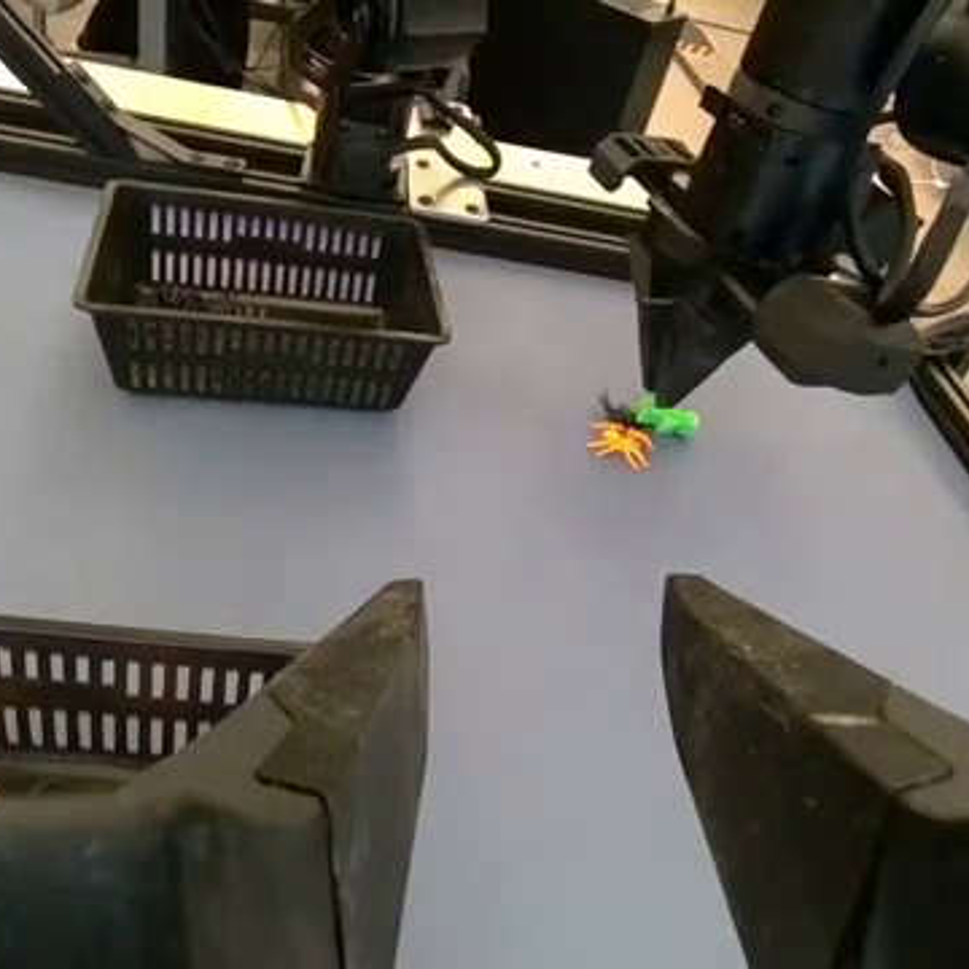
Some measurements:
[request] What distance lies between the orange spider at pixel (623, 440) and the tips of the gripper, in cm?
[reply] Roughly 34.4 cm.
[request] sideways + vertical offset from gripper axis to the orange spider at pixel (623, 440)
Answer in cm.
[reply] 7.4 cm to the right / 8.1 cm down.
